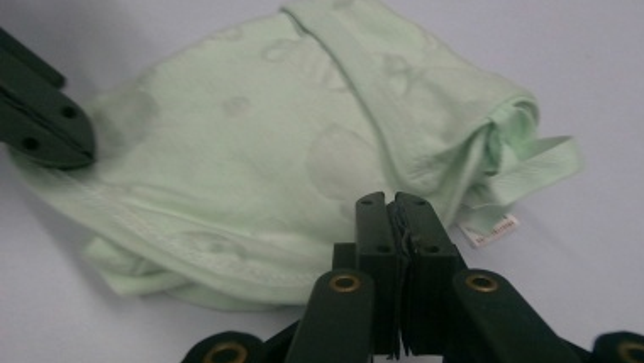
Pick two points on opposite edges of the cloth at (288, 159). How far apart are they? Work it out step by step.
Physical span ≈ 10.6 cm
Opposite edges: (88, 243), (493, 74)
Span in pixels = √((493 - 88)² + (243 - 74)²) = 439 px
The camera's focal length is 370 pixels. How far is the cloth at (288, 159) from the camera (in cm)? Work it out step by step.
Depth = focal length · physical span / span in pixels = 370 · 10.6 / 439 = 8.9 cm
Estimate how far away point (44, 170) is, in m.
0.086
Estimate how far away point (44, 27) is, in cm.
14.0
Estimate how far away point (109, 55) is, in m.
0.137
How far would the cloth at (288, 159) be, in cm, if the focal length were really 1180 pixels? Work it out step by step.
Depth = focal length · physical span / span in pixels = 1180 · 10.6 / 439 = 28.5 cm
